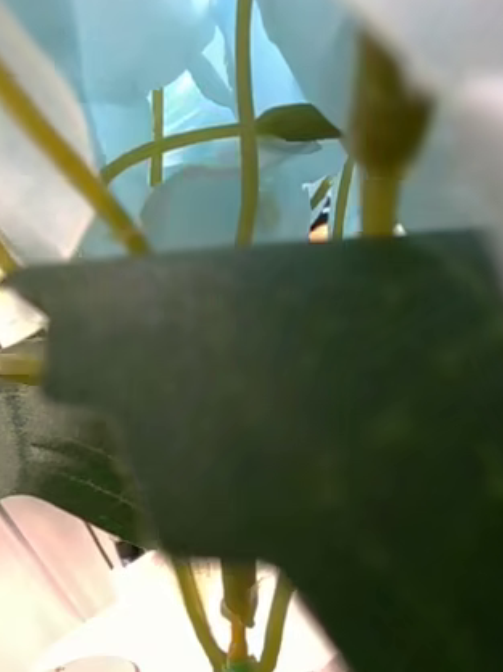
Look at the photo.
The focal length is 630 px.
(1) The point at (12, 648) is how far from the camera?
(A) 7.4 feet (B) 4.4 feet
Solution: A
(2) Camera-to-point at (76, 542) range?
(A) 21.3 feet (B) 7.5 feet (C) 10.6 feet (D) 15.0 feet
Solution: B
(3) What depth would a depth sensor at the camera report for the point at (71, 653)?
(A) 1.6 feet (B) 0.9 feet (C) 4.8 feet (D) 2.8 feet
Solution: D
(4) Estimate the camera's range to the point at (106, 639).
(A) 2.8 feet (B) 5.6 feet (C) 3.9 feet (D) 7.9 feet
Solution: A
